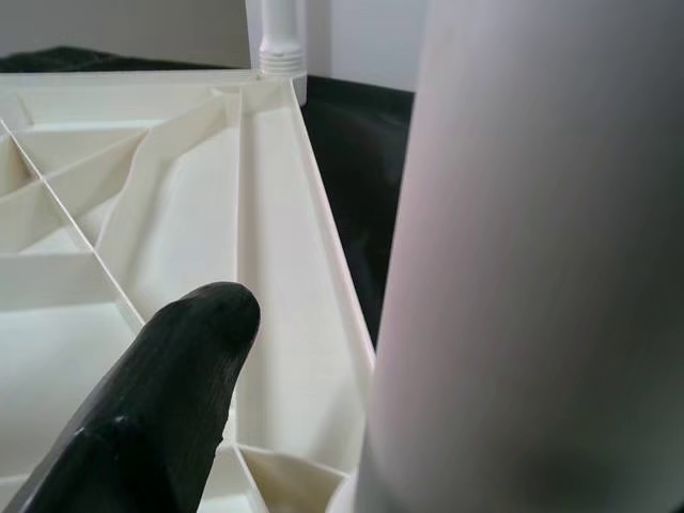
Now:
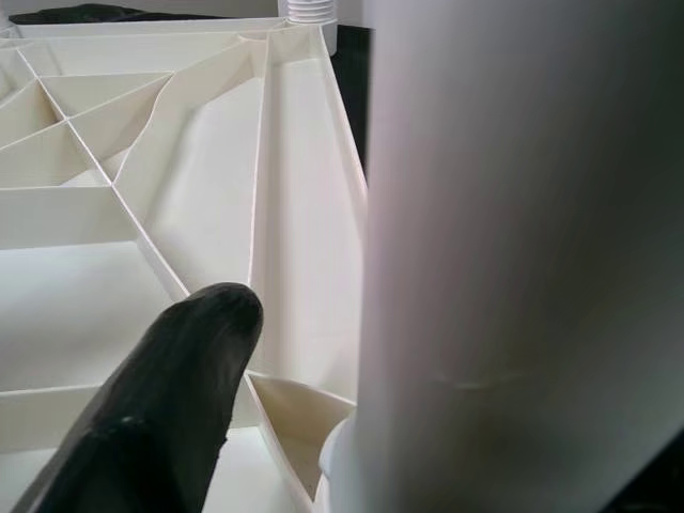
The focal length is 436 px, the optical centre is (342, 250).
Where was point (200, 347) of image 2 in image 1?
on the gripper
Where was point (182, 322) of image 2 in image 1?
on the gripper
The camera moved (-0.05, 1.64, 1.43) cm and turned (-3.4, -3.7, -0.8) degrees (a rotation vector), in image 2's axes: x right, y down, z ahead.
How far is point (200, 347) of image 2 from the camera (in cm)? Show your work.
In image 1: it moves with the camera, so can't triangulate
Depth by eye ≈ 7.1 cm
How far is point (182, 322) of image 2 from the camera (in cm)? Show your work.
In image 1: it moves with the camera, so can't triangulate
Depth by eye ≈ 7.6 cm
